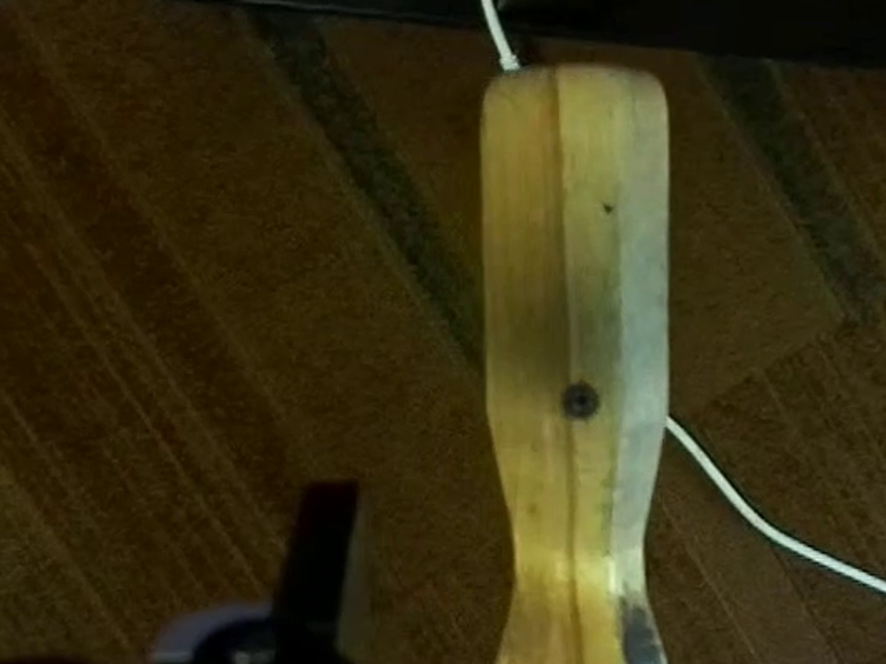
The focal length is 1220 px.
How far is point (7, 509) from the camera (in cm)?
106.6
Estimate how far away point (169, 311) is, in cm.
106.6
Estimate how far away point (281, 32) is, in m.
1.052
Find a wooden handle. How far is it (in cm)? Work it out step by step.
Position in the image: (573, 351)
Endpoints: (486, 402), (668, 402)
Span in the image = 668 - 486 = 182 px
Real span ≈ 3.5 cm
Depth = focal length × real span / span in the image = 1220 × 3.5 / 182 = 23.5 cm
